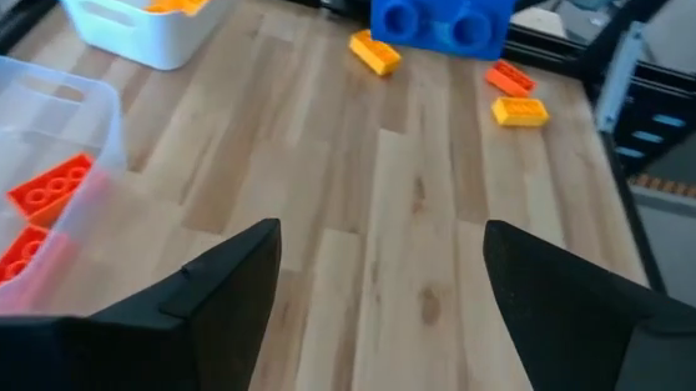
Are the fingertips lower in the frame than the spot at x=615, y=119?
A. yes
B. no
A.
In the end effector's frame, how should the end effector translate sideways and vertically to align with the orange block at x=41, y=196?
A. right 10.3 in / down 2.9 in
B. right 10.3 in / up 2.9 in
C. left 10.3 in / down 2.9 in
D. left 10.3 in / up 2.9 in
C.
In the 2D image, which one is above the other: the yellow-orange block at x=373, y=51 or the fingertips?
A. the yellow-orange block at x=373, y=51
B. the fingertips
A.
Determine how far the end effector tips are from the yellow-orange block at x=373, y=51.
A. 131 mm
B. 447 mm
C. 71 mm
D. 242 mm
B.
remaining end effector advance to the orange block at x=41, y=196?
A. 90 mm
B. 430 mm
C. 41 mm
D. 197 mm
D.
